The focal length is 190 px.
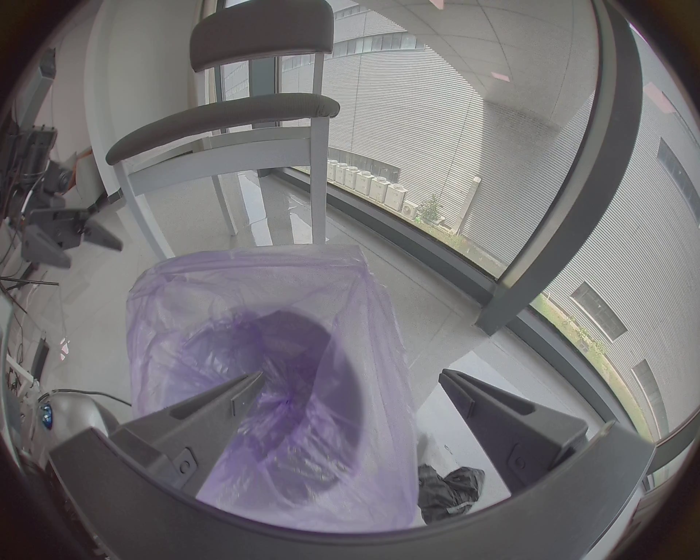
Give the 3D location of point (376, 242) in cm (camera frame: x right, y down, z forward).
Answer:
(10.1, -14.7, 70.0)

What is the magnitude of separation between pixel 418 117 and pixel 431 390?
744mm

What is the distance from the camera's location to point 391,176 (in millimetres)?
630

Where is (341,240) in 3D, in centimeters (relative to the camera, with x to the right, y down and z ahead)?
(-3.0, -15.3, 69.5)

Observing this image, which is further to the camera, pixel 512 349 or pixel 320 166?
pixel 512 349

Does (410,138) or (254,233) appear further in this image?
(254,233)

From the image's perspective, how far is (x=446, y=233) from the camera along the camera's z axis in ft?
1.916

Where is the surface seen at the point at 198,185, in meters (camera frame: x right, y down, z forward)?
(-1.085, -0.691, 1.042)

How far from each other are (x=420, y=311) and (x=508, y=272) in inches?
11.65

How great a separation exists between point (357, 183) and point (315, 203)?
57.8 cm

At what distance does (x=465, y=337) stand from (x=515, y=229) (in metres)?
0.331

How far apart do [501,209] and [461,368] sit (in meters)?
0.437

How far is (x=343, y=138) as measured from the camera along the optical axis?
68.3 cm

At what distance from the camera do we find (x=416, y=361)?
0.406 m

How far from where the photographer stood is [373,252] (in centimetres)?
65.5

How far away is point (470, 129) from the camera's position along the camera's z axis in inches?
14.43

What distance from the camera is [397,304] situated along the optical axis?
0.513 m

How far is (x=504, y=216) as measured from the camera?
0.417 meters

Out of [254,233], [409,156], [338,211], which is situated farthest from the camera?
[338,211]

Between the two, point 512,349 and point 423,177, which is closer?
point 512,349

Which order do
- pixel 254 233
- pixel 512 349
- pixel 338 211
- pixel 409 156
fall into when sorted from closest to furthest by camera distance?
pixel 512 349 < pixel 409 156 < pixel 254 233 < pixel 338 211

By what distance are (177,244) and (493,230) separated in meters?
1.157

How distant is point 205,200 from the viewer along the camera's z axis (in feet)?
2.861
